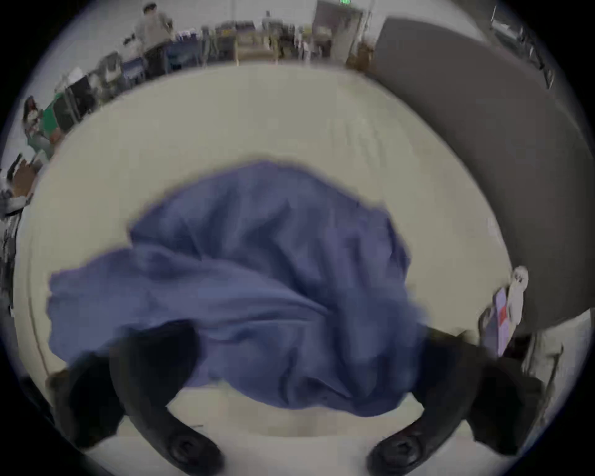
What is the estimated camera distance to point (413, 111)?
480 mm

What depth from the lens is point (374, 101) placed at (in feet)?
1.372

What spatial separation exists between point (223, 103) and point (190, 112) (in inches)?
3.00

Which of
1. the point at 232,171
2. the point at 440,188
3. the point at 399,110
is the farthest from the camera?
the point at 399,110

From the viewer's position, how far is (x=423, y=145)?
331 mm

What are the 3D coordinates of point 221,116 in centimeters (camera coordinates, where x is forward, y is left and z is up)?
(26.2, 14.4, 23.2)

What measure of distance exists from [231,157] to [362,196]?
0.599 ft

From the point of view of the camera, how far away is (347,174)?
0.226 metres

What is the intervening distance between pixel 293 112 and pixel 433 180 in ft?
1.004

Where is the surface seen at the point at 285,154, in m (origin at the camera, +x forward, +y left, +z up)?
(0.227, 0.017, 0.118)

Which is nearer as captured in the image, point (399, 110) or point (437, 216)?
point (437, 216)

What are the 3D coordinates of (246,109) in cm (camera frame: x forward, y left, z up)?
(28.0, 10.2, 25.6)

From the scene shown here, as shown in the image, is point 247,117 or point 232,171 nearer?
point 232,171

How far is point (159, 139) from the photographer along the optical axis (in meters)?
0.220

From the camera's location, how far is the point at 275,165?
21.7 centimetres

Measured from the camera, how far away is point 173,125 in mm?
240

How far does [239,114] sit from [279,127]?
0.308 feet

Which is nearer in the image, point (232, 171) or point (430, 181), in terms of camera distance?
point (232, 171)

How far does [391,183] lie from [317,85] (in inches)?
17.16

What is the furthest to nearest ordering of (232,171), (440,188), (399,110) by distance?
(399,110) > (440,188) > (232,171)

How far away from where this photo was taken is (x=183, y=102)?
29.1cm

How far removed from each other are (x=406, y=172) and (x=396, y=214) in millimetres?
109

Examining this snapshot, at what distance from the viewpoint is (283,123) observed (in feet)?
0.874
